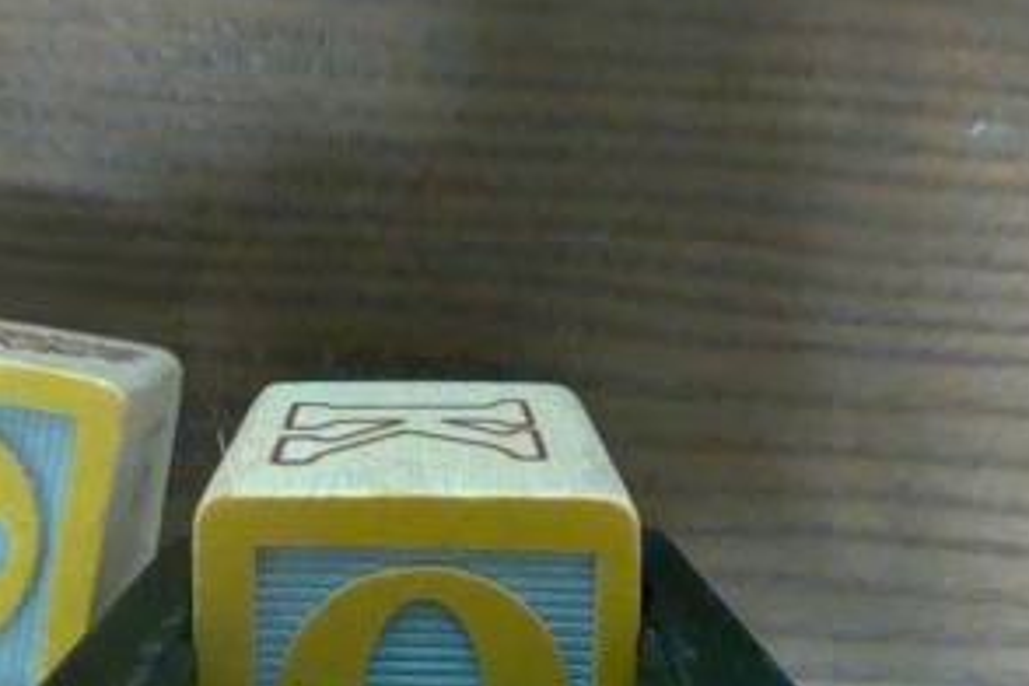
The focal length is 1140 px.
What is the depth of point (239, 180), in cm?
12.0
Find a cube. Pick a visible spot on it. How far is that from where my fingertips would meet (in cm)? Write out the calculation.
Where the fingertips would meet: pixel (382, 604), depth ≈ 9.5 cm
Cube: pixel (421, 530), depth ≈ 7.5 cm
Forward = object depth − fingertip depth = 7.5 − 9.5 = -2.0 cm
Right of the fingertips ≈ 0.3 cm
Down from the fingertips ≈ -1.2 cm
Straight-line distance = √(forward² + right² + down²) = √((-2.0)² + 0.3² + (-1.2)²) = 2.4 cm
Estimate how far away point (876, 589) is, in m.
0.12
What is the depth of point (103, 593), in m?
0.09
